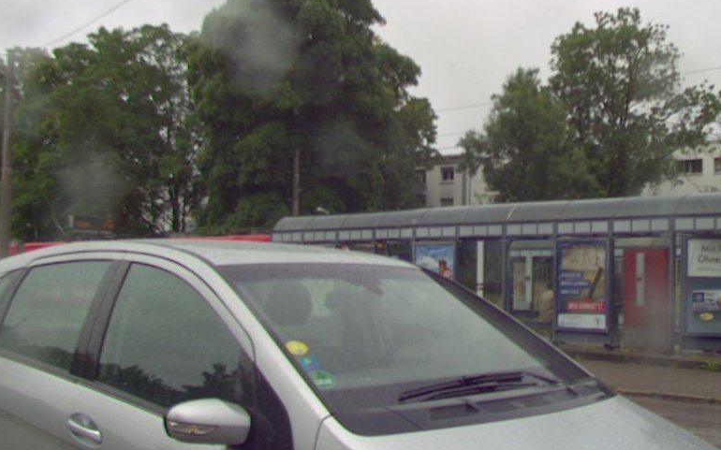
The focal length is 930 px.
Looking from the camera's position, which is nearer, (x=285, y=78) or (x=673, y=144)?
(x=285, y=78)

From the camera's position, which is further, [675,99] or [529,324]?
[675,99]

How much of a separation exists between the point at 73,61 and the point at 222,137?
844 inches

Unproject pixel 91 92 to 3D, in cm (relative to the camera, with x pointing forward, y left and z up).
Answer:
(5495, 1537, 738)

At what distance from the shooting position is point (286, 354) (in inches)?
193

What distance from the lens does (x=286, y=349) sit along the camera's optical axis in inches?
164

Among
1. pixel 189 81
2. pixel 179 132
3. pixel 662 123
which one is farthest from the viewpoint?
pixel 662 123

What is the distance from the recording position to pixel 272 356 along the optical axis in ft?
16.1

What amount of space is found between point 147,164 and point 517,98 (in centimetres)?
2296

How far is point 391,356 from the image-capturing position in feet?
14.4

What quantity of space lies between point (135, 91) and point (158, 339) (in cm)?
5560

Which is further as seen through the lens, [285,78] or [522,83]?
[522,83]

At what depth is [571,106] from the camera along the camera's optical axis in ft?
210

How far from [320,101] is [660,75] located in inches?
1032

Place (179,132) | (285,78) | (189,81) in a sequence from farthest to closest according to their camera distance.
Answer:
(179,132), (189,81), (285,78)

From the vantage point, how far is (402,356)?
14.4ft

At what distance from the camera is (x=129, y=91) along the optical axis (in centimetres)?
5971

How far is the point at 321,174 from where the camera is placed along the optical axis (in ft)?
166

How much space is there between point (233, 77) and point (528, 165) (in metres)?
17.5

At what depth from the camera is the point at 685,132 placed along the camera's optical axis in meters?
65.8

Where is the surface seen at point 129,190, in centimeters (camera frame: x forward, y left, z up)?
(5656, 1366, 195)

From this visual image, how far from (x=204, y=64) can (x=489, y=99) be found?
1782 centimetres

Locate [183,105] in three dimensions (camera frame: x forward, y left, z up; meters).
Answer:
(58.46, 10.78, 7.14)
